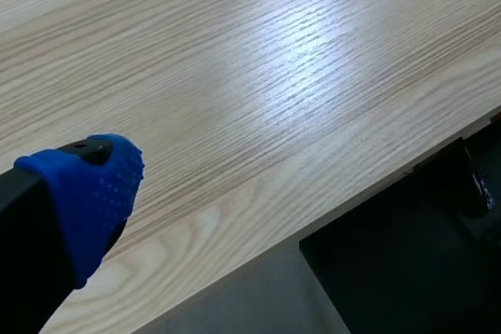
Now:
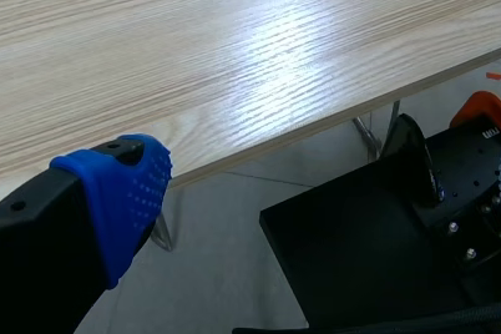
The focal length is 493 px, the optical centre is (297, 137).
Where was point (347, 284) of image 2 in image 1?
[398, 309]
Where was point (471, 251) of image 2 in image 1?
out of view
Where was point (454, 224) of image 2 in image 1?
out of view
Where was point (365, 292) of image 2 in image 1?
[418, 316]
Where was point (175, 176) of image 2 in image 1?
[202, 289]
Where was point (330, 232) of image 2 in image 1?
[375, 254]
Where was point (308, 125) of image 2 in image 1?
[341, 205]
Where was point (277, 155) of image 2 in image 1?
hidden
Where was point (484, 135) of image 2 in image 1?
out of view
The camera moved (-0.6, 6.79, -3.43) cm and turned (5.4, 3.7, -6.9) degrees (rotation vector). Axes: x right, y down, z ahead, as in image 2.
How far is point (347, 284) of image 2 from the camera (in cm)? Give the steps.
Same point in image 1: (398, 309)
Lens distortion: small
With the camera's turn undone = (398, 309) rotated by (-5.4, -3.7, 6.9) degrees = (344, 370)
Disparity in y = 370 - 284 = 86 px
Pixels from centre = 370 - 137 = 233 px
Depth = (focal length * move down - pixels from centre * move ahead) / disparity = (493 * 6.79 - 233 * (-3.43)) / 86 = (3347.47 - (-799.19)) / 86 = 4146.66 / 86 = 48.2 cm
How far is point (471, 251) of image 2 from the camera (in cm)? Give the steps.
Same point in image 1: out of view, so can't triangulate
Depth ~ 48.0 cm
